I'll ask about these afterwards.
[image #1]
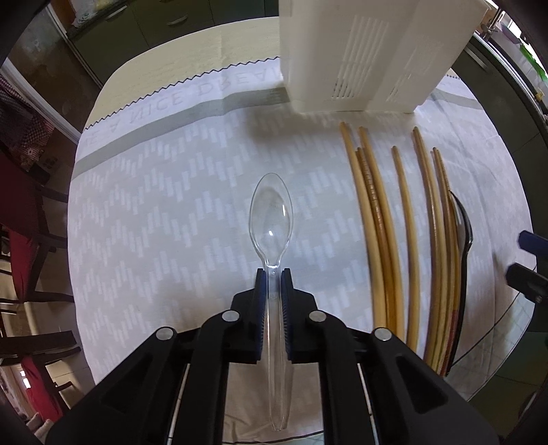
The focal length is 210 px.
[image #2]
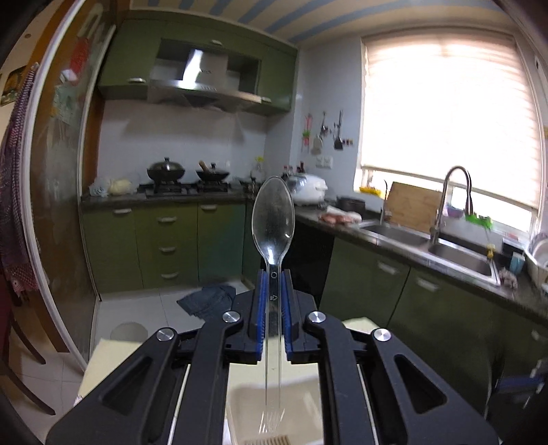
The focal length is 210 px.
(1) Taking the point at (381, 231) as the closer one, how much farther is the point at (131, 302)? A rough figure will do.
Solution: Roughly 248 mm farther from the camera.
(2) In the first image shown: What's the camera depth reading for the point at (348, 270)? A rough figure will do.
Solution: Looks like 129 mm.
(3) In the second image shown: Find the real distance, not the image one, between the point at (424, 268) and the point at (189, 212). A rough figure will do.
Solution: My estimate is 1428 mm.
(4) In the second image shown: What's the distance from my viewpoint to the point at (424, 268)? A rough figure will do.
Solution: The point at (424, 268) sits about 606 mm away.
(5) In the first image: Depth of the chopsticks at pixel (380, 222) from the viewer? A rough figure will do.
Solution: Close to 134 mm.
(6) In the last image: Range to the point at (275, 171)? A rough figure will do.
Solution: About 2074 mm.
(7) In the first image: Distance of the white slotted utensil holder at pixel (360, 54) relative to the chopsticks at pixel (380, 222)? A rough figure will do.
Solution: Roughly 116 mm.
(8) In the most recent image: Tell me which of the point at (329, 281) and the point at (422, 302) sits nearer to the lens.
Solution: The point at (422, 302), I think.
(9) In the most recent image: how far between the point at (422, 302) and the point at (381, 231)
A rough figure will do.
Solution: Close to 510 mm.
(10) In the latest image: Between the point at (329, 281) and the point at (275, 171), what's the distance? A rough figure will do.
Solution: Best guess: 1365 mm.
